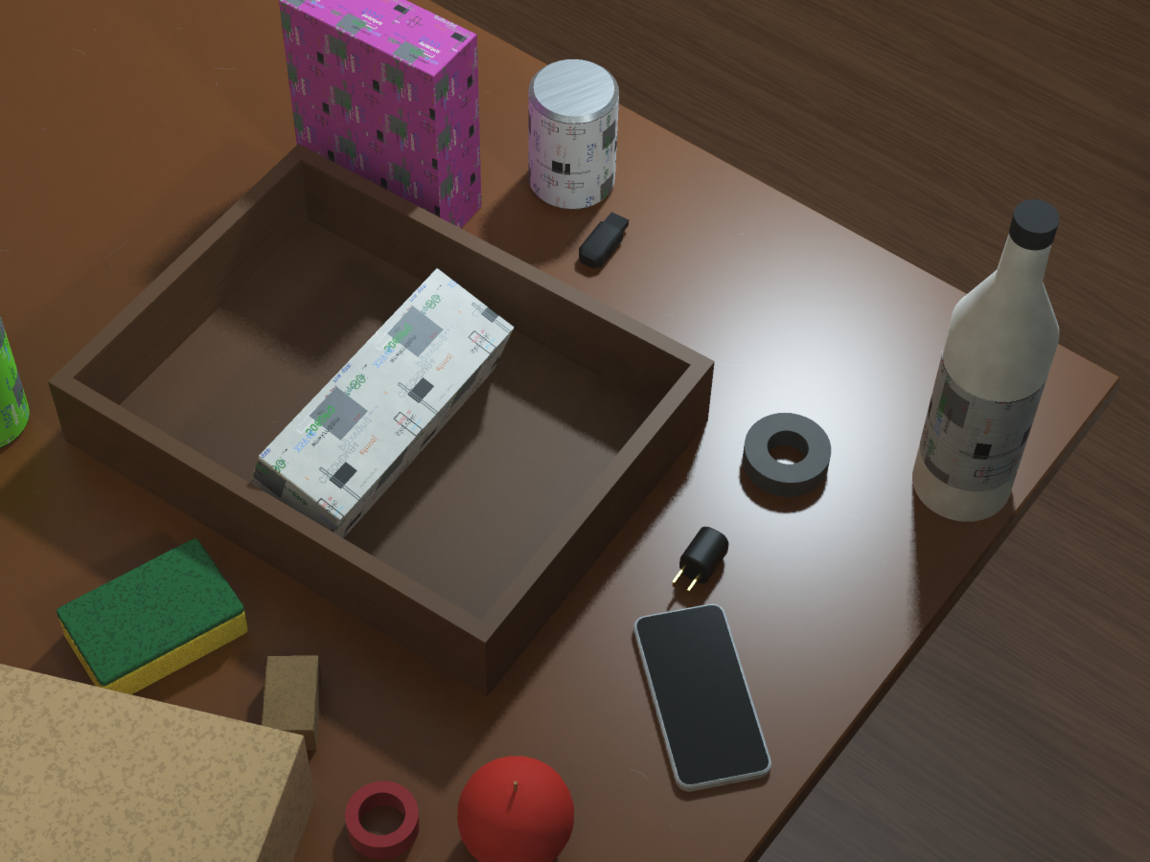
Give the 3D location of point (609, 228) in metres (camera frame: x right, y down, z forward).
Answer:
(0.029, -0.169, 1.758)

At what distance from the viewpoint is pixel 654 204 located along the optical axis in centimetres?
179.6

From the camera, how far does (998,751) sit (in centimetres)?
244.1

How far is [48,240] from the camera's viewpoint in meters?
1.760

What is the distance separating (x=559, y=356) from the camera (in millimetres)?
1692

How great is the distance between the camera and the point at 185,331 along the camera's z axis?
168.9cm

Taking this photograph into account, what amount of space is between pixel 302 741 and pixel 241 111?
68.5 centimetres

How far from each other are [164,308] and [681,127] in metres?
1.506

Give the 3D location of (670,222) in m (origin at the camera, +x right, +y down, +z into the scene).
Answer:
(0.080, -0.176, 1.784)

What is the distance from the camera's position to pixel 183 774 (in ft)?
4.476

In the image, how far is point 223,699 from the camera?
59.19 inches

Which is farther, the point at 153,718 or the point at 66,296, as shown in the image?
the point at 66,296

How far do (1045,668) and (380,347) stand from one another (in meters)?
1.212

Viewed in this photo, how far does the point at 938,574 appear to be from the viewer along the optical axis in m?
1.578

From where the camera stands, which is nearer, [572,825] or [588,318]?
[572,825]

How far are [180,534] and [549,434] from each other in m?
0.292

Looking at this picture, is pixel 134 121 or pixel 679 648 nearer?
pixel 679 648

